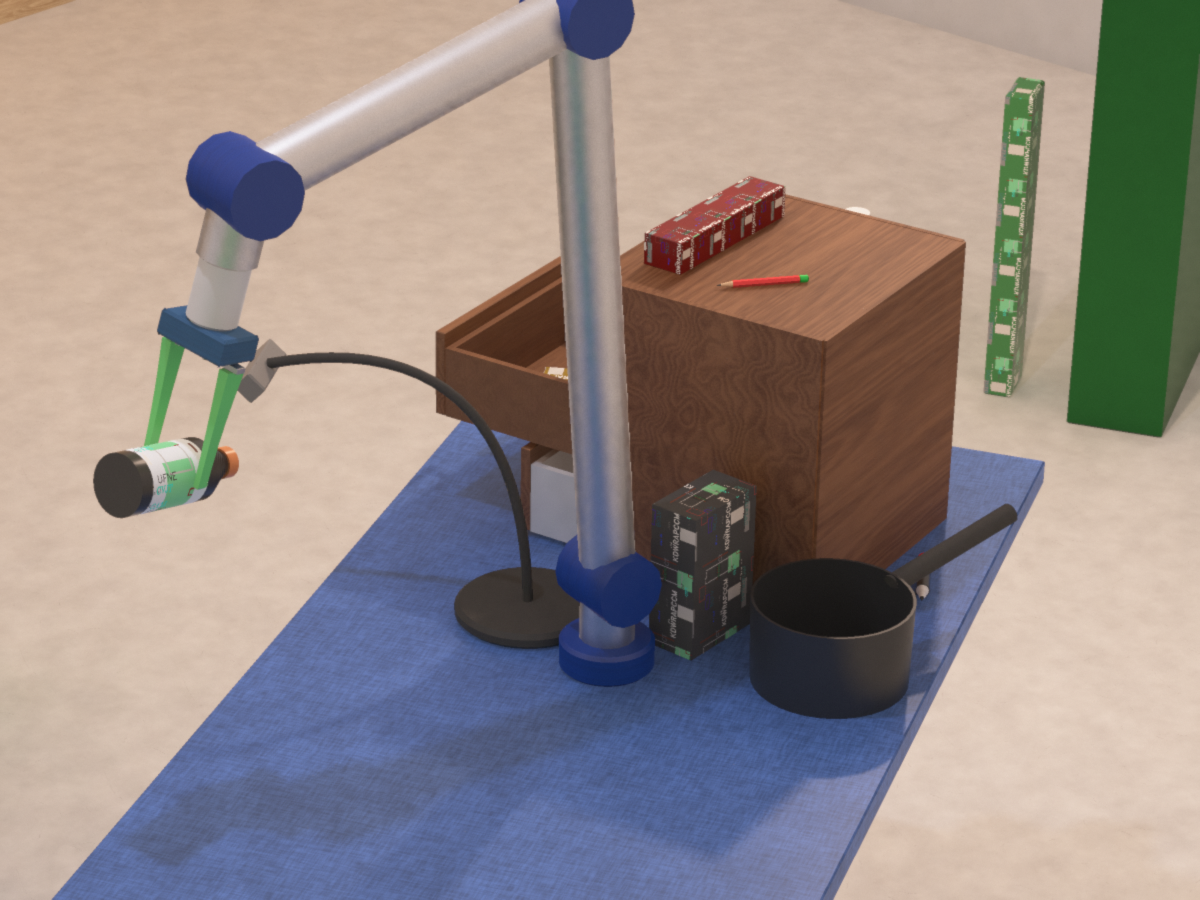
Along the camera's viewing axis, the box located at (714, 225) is 12.5ft out.
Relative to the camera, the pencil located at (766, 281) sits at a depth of 12.3ft.
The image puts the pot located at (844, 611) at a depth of 12.3ft.
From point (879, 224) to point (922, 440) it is 0.8ft.
